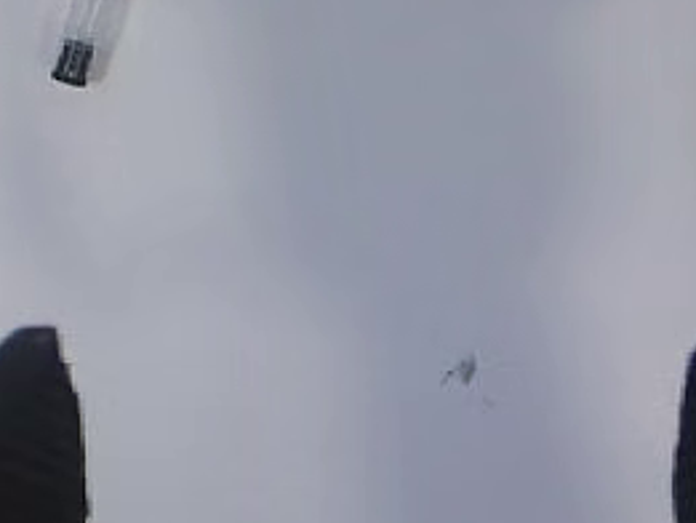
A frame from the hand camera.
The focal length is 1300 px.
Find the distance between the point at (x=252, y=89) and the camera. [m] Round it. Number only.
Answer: 0.29
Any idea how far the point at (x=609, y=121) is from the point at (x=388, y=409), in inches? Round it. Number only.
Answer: 3
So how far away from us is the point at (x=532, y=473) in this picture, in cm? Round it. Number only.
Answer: 30
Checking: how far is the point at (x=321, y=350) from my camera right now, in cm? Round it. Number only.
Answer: 30
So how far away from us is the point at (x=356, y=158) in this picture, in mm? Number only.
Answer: 288
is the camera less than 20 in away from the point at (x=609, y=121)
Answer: yep
